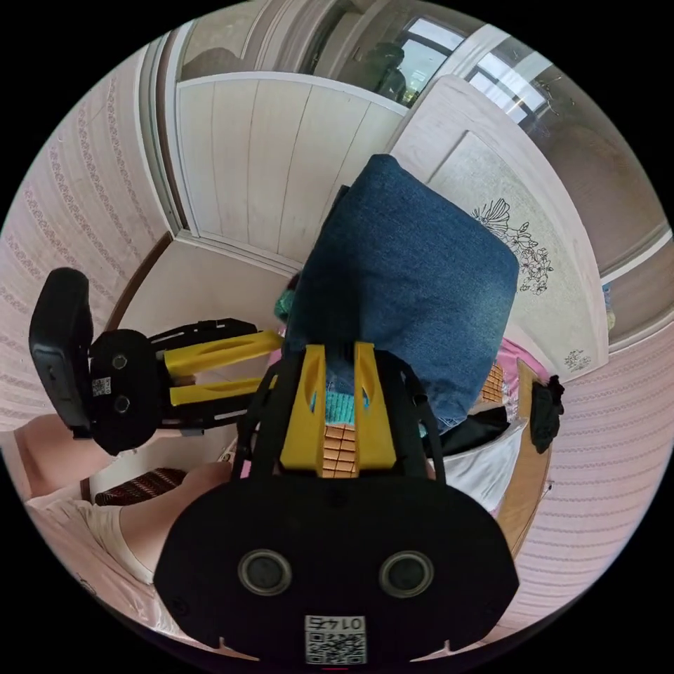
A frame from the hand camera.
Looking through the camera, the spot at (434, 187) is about 13 inches away.
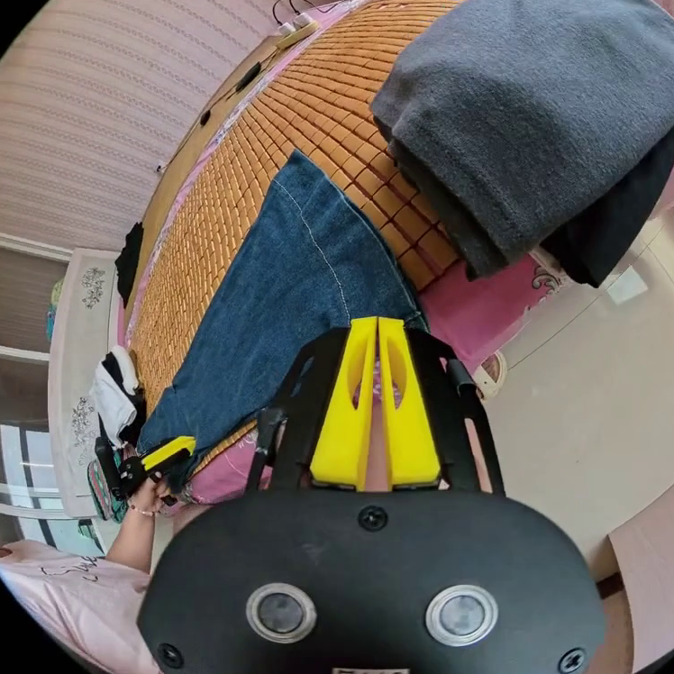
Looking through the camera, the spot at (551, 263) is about 6 inches away.
